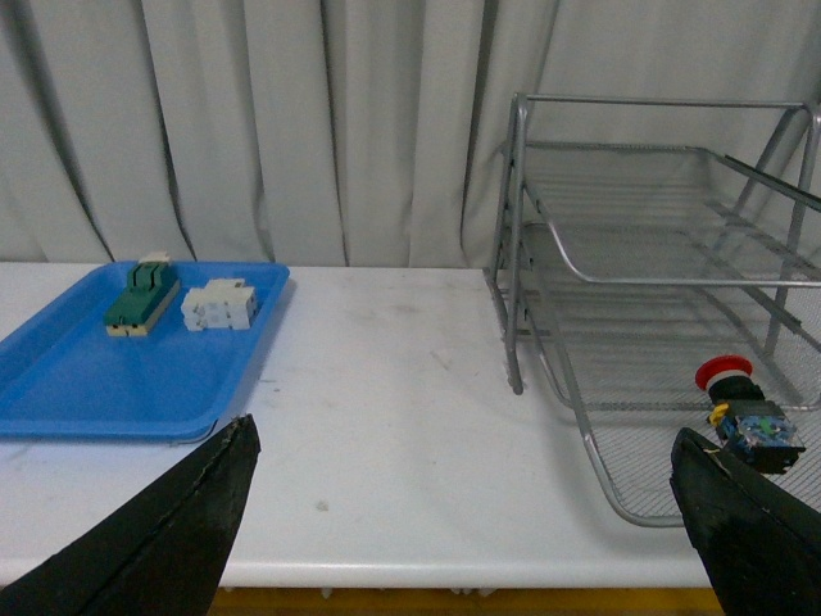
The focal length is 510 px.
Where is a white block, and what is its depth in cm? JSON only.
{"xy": [220, 307], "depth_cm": 57.8}
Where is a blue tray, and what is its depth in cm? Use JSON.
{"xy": [77, 386], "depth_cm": 50.9}
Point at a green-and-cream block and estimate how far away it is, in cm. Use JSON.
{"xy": [143, 295], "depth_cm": 60.7}
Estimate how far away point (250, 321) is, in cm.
59.5
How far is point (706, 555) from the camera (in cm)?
8.7
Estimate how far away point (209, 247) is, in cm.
70.5
